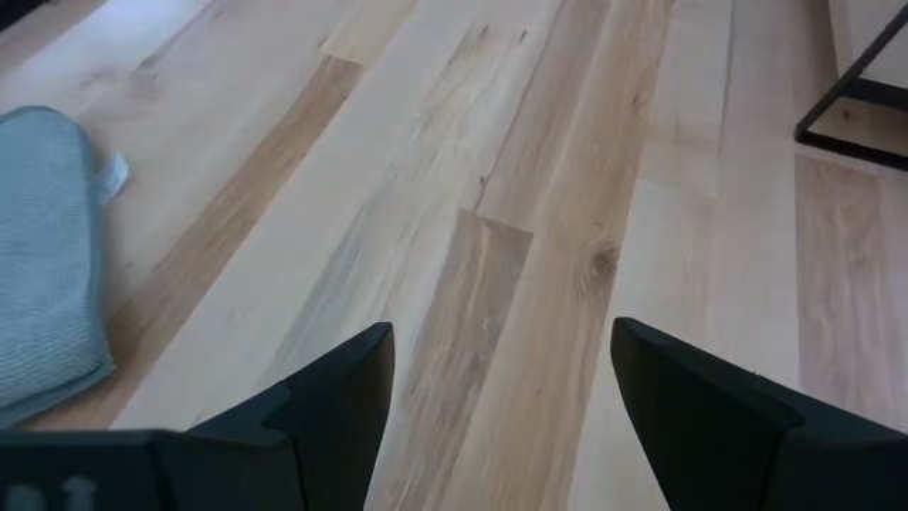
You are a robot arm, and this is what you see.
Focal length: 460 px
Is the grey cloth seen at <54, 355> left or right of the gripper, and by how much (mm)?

163mm left

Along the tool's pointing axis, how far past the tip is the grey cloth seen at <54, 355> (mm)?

Approximately 52mm

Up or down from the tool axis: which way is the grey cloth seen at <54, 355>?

Down

